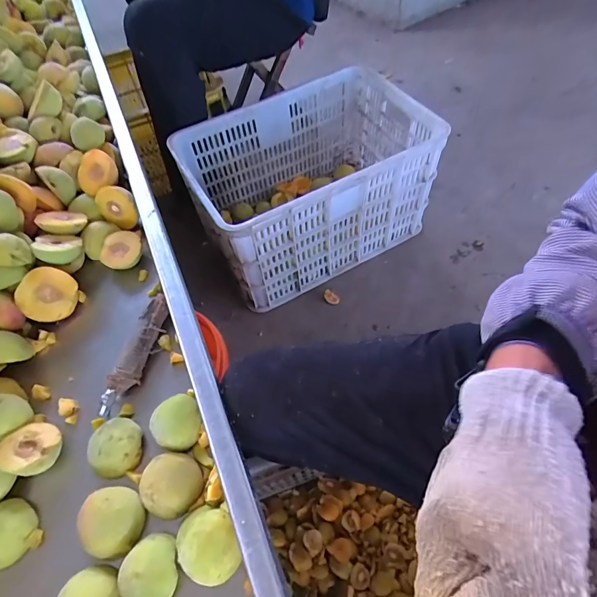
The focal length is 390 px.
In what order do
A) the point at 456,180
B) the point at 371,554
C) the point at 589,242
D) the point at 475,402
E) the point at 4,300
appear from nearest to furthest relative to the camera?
the point at 475,402 → the point at 589,242 → the point at 4,300 → the point at 371,554 → the point at 456,180

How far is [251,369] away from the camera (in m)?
0.360

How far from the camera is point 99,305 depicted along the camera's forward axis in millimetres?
496

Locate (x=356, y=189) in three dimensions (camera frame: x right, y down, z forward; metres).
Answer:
(0.119, -0.224, 0.794)

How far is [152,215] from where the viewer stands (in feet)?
1.643

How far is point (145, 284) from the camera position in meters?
0.505

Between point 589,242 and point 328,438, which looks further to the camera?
point 328,438

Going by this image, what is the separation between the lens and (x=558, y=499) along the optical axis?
6.05 inches

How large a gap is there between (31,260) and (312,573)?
62.9 cm

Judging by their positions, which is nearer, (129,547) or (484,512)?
(484,512)

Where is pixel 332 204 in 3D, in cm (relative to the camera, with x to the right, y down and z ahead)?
(7.0, -19.3, 79.6)

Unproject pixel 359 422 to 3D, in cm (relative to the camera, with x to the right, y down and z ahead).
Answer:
(5.4, 11.1, 34.6)

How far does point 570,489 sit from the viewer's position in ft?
0.513

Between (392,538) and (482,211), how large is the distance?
0.909 meters

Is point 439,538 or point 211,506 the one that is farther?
point 211,506

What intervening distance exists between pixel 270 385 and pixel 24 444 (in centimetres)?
25.8

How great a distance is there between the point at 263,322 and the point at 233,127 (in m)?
0.484

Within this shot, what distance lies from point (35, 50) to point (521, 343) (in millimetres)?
1067

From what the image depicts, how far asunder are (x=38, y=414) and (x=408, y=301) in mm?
789

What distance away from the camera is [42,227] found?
1.632 ft

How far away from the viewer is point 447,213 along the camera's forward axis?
1.160 meters

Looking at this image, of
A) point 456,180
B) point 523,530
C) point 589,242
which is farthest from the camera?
point 456,180

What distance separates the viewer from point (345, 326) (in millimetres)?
897
